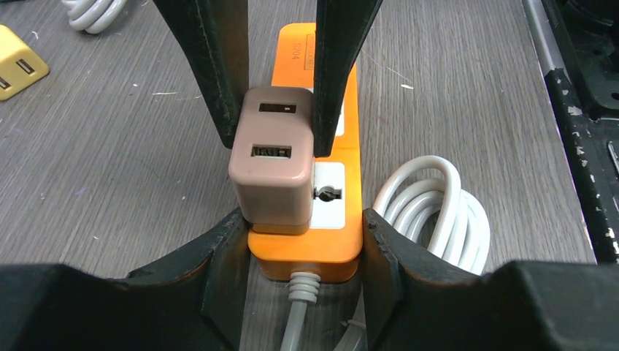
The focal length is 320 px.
> Please, the length of the plug near (271,157)?
5.4 centimetres
> How wide is the plug near (271,157) where the fingers would close on it?
2.6 centimetres
> How far does the plug near (271,157) lie from the point of view of this shot?
9.7 centimetres
